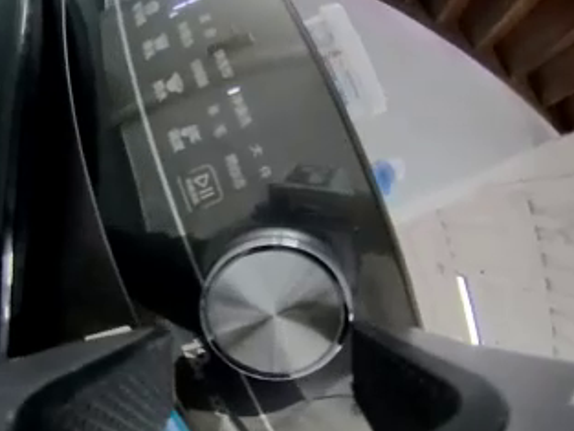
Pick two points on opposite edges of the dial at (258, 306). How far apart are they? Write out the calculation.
True size ≈ 6.2 cm
Opposite edges: (200, 306), (349, 306)
Apparent size = 349 - 200 = 149 px
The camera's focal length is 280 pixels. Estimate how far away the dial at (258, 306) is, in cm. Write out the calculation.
Depth = focal length × true size / apparent size = 280 × 6.2 / 149 = 11.7 cm
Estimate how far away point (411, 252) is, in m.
3.76
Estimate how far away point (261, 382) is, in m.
0.12
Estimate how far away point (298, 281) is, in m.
0.11
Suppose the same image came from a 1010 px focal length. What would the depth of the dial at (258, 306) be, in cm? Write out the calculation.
Depth = focal length × true size / apparent size = 1010 × 6.2 / 149 = 42.0 cm
